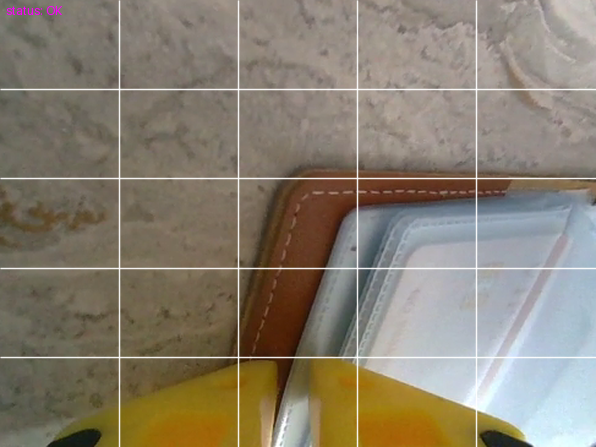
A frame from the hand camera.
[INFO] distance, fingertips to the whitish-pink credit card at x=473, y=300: 4.8 cm
